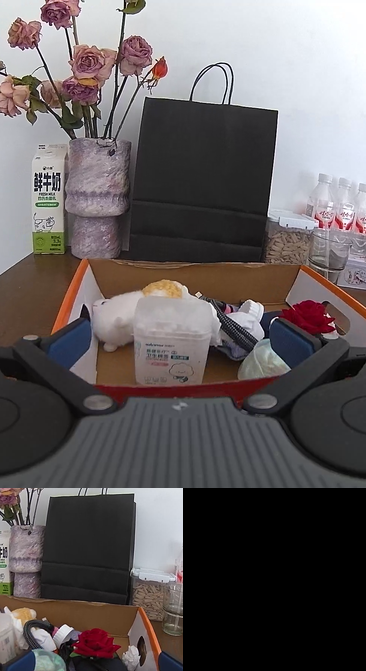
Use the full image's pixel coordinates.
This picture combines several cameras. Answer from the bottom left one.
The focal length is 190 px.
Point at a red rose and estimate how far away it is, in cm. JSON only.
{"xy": [96, 644], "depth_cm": 23.2}
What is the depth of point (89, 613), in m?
0.384
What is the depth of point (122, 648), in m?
0.351
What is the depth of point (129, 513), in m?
0.419
